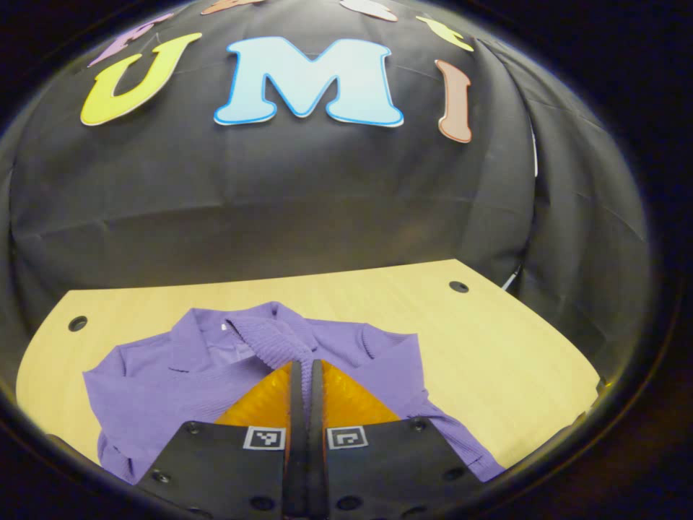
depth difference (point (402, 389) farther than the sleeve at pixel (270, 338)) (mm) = 72
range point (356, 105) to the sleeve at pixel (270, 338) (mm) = 518
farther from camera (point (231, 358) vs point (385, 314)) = point (385, 314)
